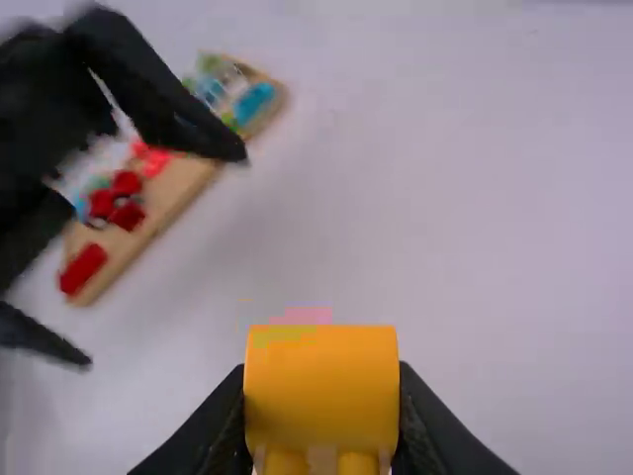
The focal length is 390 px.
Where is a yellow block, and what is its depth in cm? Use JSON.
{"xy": [321, 383], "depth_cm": 7.8}
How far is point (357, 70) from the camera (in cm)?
42.7
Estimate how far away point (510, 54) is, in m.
0.317
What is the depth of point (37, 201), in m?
0.174
